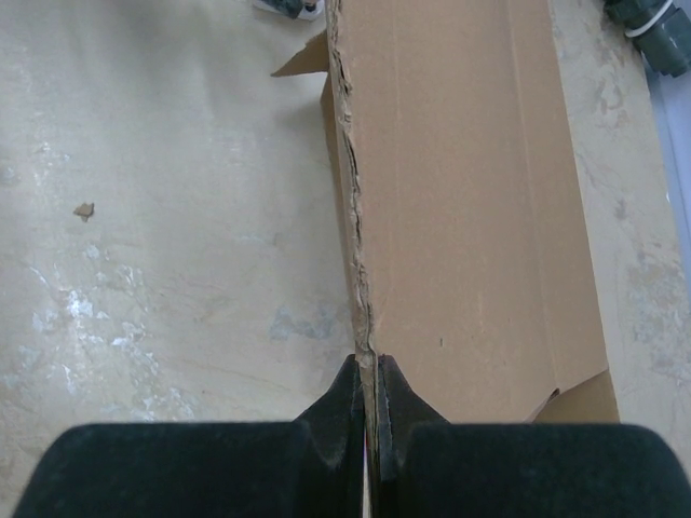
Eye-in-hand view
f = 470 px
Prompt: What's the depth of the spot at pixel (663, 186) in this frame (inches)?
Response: That's 20.2in.

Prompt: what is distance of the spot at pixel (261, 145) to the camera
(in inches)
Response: About 17.1in.

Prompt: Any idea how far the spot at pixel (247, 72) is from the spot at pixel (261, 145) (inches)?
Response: Just about 2.7in.

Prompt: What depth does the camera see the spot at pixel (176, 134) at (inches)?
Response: That's 16.6in.

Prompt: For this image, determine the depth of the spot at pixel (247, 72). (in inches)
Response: Roughly 17.2in.

